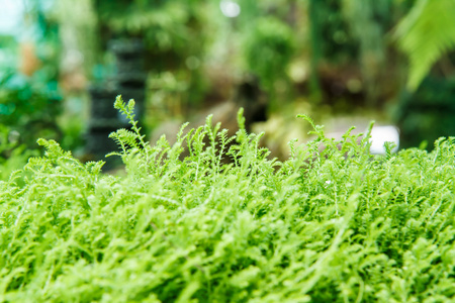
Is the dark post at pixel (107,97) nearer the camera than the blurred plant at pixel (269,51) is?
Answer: Yes
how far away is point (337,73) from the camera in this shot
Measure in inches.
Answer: 196.5 inches
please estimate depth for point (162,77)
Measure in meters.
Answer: 4.755 meters
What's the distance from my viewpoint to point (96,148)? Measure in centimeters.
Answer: 268.9 centimeters
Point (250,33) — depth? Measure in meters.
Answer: 4.143 meters
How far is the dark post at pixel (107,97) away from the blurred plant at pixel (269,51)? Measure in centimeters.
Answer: 161.2 centimeters
